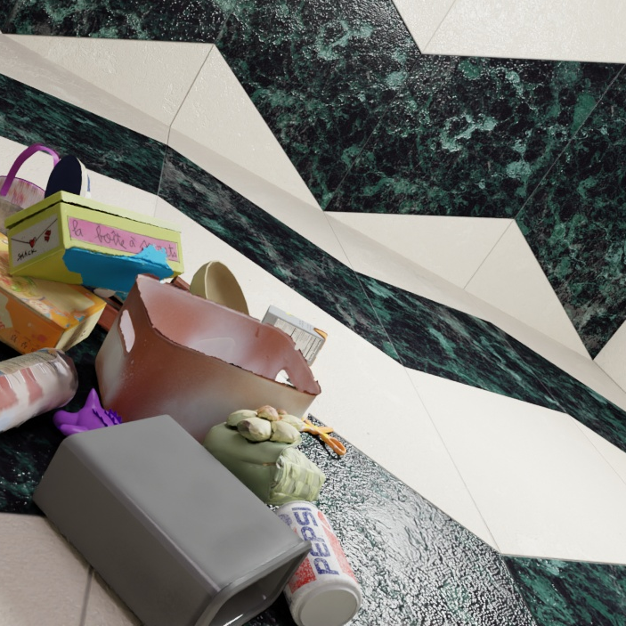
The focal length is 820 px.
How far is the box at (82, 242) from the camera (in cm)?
109.9
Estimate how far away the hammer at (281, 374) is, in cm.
138.6
